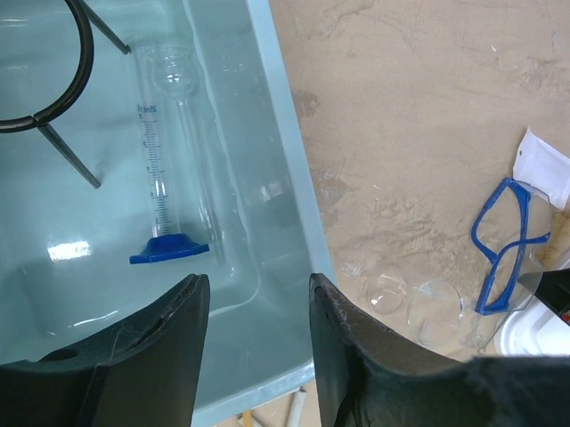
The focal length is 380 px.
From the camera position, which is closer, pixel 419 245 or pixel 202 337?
pixel 202 337

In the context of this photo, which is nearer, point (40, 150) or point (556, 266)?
point (40, 150)

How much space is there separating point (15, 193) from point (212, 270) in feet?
0.513

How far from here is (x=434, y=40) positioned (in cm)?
38.7

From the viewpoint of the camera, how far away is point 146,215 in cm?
30.3

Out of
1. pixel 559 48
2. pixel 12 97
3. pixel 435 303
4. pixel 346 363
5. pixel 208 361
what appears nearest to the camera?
pixel 346 363

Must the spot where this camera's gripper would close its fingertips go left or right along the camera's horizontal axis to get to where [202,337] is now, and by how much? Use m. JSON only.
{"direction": "left", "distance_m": 0.019}

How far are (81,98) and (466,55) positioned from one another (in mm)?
370

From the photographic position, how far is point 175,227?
310mm

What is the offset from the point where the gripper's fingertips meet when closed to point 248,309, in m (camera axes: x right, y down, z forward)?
(-0.017, 0.045, 0.135)

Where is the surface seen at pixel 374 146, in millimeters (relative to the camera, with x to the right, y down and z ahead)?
(86, -65, 371)

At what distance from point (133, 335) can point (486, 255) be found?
42.5 cm

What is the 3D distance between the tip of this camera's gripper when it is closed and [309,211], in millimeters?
59

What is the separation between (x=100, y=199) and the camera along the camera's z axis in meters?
0.292

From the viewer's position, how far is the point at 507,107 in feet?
1.387

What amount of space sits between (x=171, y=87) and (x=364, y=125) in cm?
17.9

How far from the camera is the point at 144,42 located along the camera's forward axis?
29.6 cm

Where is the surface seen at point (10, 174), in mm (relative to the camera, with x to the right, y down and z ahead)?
(-199, -28, 271)

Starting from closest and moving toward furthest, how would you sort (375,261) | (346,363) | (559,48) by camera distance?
(346,363) < (375,261) < (559,48)

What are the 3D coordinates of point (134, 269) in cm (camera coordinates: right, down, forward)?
(-12.0, 4.4, 30.2)

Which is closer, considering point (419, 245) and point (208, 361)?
point (208, 361)

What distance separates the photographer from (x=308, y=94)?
1.136 feet

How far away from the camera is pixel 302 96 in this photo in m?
0.345

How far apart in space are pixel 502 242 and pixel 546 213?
0.072 metres

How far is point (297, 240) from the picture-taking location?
8.09 inches

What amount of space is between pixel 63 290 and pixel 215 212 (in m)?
0.130

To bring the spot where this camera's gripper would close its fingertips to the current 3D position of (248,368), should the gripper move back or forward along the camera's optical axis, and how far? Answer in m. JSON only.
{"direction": "forward", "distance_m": 0.057}
